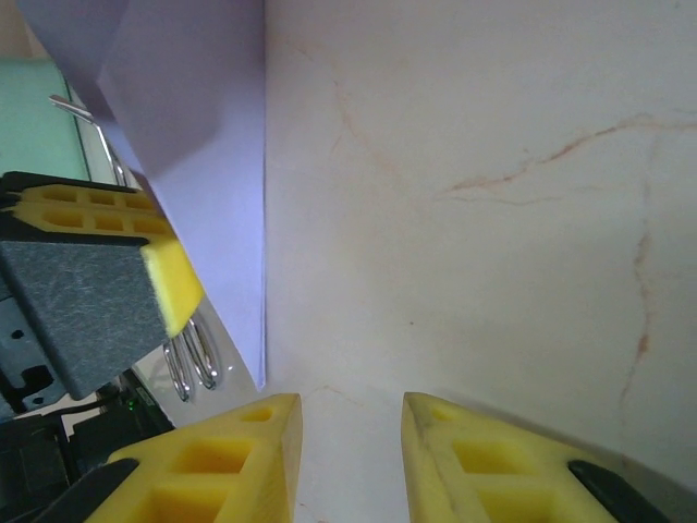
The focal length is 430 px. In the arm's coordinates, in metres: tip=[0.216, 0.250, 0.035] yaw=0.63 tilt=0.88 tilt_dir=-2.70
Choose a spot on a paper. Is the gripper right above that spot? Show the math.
Paper: at (166, 71)
Where the gripper would land: (427, 373)
Gap right in the picture ≈ -0.063 m
Gap up in the picture ≈ 0.073 m
Picture right, in the arm's axes = (cos(yaw), sin(yaw)) = (cos(0.63), sin(0.63)) = (0.808, 0.589)
Picture up, in the arm's axes = (-sin(yaw), cos(yaw)) = (-0.589, 0.808)
Move = gap right × picture right + gap up × picture up = -0.063 × (0.808, 0.589) + 0.073 × (-0.589, 0.808) = (-0.094, 0.022) m
Target = tip + move = (0.216, 0.250) + (-0.094, 0.022) = (0.122, 0.272) m
Distance to move = √((-0.094)² + 0.022²) = 0.097 m
Lined up (within 0.02 m)? 0.097 ≥ 0.02, so no
